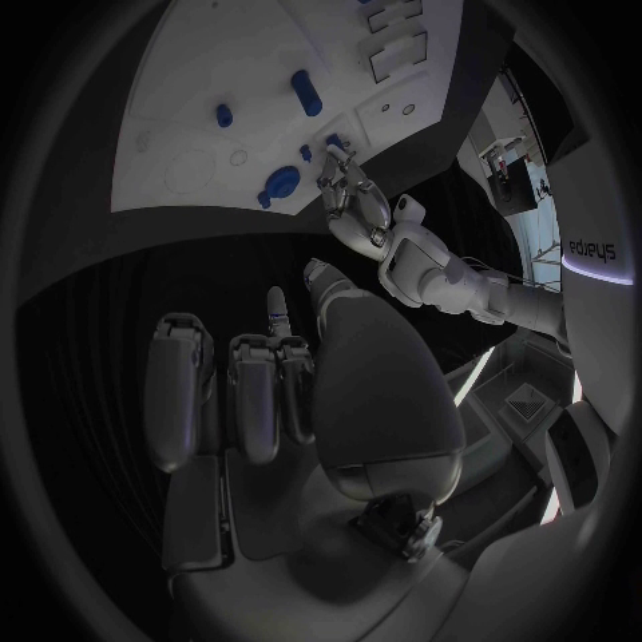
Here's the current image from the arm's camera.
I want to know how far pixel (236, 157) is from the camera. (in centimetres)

~17.4 centimetres

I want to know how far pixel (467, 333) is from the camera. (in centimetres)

~103.0 centimetres

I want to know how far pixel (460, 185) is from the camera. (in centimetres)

~93.0 centimetres

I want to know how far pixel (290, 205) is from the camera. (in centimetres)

~38.2 centimetres

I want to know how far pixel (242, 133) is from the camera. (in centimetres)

~13.4 centimetres

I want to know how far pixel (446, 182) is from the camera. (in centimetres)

~95.2 centimetres

